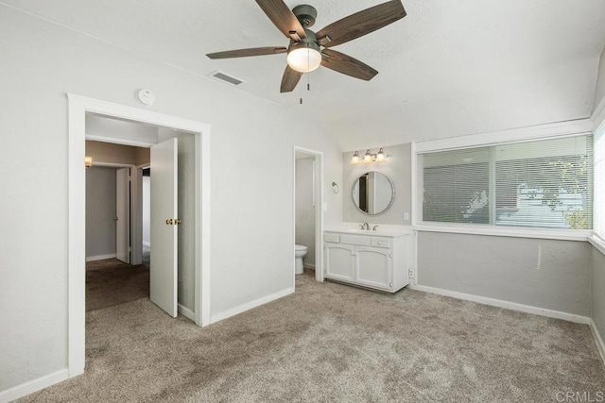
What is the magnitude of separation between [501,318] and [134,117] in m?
4.02

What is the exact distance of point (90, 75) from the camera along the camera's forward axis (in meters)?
2.17

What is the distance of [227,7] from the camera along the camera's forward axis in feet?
6.07

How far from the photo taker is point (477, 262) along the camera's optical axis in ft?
11.7

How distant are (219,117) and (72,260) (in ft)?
5.87

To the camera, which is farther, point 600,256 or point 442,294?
point 442,294

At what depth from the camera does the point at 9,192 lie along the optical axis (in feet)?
6.09

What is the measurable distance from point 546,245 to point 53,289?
4.53 meters

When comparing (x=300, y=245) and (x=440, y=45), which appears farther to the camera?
(x=300, y=245)

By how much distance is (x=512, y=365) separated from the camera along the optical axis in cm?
218

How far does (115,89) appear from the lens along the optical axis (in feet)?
7.54

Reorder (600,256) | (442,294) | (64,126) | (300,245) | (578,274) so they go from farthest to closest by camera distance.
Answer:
(300,245), (442,294), (578,274), (600,256), (64,126)

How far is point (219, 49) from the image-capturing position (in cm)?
236

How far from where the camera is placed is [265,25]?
2.02 m

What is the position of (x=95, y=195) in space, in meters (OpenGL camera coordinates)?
(-4.31, 0.12, -6.05)

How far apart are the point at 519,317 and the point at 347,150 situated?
10.2ft

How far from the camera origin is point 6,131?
72.2 inches

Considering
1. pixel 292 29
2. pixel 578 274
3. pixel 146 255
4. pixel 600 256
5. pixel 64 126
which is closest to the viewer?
pixel 292 29

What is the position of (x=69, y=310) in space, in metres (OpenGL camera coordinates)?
(-1.66, -0.78, -2.07)

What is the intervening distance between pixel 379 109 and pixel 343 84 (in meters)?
0.83

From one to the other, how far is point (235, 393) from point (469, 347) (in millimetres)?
1919

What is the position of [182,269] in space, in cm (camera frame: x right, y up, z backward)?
(-132, -75, -320)

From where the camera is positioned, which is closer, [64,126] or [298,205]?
[64,126]
